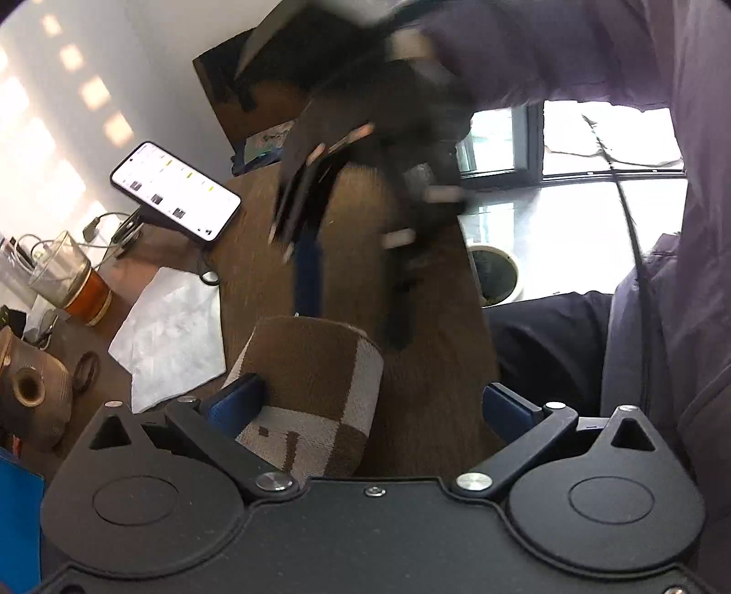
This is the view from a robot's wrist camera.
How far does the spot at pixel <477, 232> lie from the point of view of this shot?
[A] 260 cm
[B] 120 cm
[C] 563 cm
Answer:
[B] 120 cm
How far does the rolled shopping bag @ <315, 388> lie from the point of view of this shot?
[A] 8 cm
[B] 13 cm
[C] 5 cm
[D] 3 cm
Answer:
[B] 13 cm
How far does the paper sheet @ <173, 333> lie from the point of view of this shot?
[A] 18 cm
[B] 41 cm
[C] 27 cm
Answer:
[C] 27 cm
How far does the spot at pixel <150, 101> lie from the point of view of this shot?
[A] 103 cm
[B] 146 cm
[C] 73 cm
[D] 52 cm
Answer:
[C] 73 cm
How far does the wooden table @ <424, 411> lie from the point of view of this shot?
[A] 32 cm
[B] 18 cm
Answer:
[B] 18 cm
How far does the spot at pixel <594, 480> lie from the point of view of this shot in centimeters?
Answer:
5 cm.
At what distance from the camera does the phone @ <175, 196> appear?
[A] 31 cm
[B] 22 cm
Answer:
[A] 31 cm
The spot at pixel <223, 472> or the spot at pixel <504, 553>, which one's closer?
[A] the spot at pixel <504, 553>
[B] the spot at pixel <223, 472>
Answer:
[A] the spot at pixel <504, 553>
